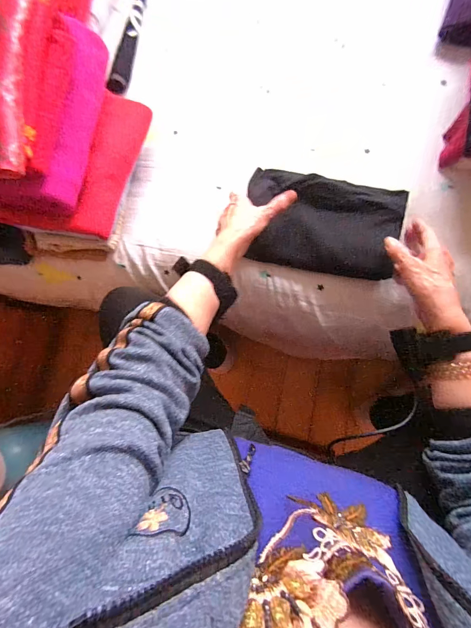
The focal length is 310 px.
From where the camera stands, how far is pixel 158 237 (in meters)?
0.557

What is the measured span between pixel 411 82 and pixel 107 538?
0.757 metres

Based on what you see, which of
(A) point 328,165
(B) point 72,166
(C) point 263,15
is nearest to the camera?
(B) point 72,166

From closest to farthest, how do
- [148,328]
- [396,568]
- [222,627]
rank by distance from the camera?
1. [222,627]
2. [396,568]
3. [148,328]

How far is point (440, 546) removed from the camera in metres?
0.260

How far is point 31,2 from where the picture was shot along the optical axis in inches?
15.21

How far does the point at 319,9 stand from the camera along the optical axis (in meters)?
0.602

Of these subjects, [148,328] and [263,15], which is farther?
[263,15]

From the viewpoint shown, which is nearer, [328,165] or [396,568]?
[396,568]

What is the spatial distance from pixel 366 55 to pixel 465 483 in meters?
0.719

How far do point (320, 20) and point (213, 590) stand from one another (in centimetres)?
86.2

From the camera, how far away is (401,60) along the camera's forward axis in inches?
22.20

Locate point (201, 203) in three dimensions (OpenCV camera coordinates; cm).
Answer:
(-6.1, -20.0, 56.4)

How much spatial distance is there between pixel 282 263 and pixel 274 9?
0.539 meters

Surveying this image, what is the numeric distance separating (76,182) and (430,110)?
59.1 centimetres

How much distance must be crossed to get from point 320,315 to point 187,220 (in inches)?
11.26

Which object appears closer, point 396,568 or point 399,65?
point 396,568

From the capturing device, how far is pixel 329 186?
0.489m

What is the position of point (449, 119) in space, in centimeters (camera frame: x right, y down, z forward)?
(34.7, -31.5, 50.6)

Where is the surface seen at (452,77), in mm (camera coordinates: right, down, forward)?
(356, -388, 513)

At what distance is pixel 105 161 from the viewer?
506mm

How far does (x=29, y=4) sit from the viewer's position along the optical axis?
384mm

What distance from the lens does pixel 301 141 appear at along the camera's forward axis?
21.79 inches
